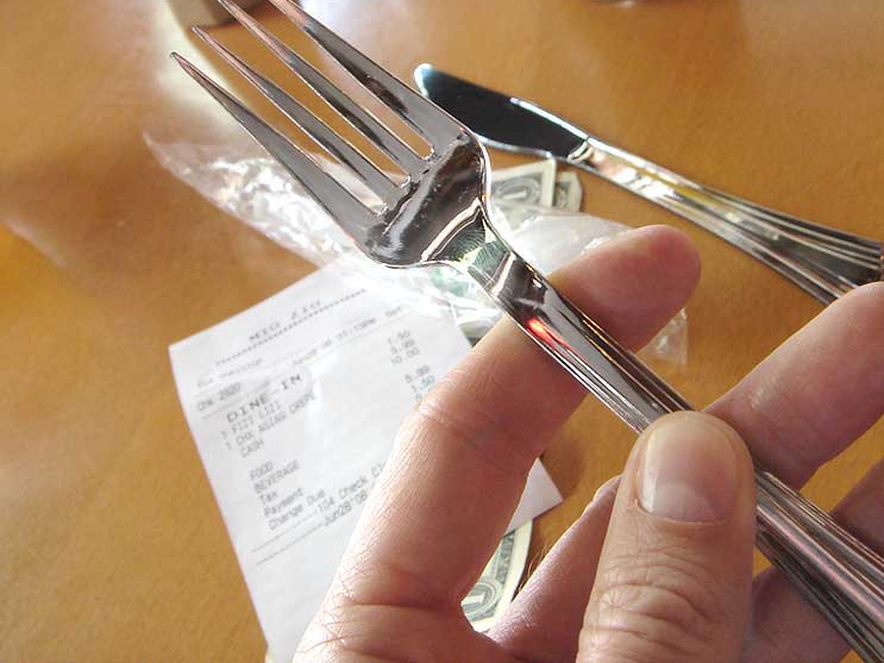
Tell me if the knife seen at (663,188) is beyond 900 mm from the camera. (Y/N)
N
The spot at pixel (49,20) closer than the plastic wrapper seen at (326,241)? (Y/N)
N
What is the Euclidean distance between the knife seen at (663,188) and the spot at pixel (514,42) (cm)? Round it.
About 11 cm apart.
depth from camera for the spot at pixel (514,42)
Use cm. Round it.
About 47 cm.
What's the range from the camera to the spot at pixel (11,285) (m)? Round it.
I'd estimate 0.46 m.
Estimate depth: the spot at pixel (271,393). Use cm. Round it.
Around 40 cm.
